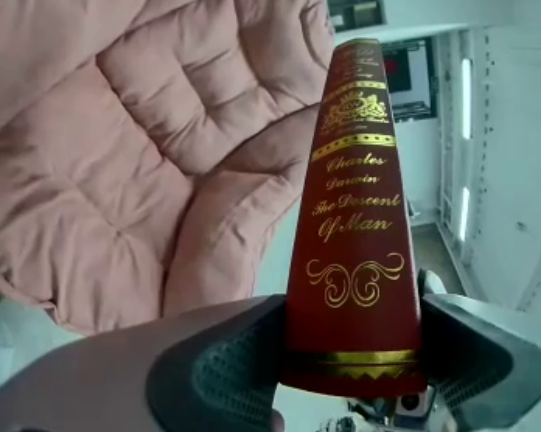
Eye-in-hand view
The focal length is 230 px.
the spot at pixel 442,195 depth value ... 4.20 m
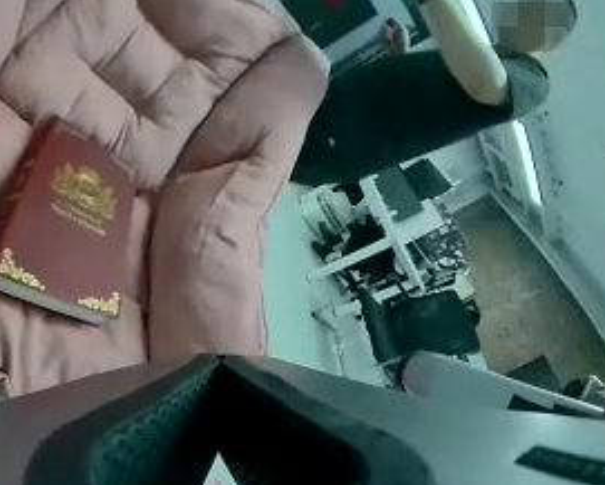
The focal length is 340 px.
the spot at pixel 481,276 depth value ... 4.68 m
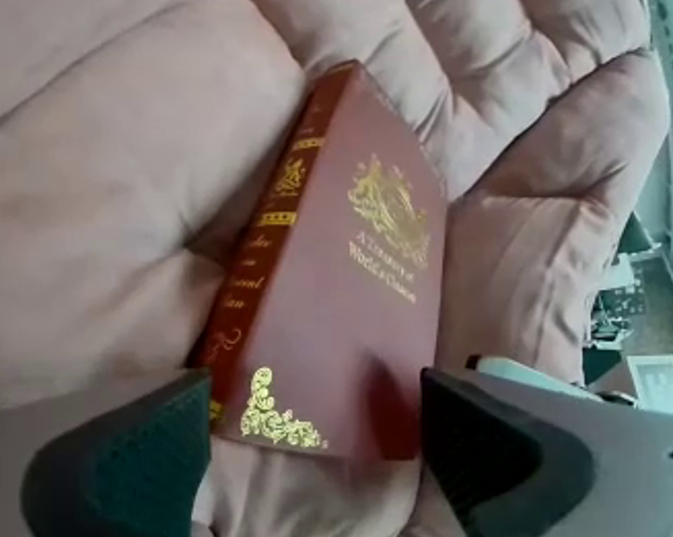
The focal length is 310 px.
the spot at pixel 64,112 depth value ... 0.09 m
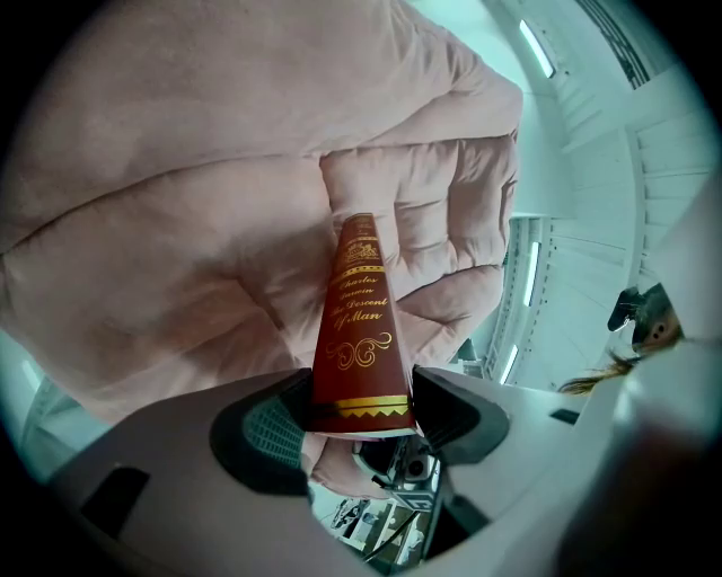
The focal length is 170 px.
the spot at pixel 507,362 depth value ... 3.12 m
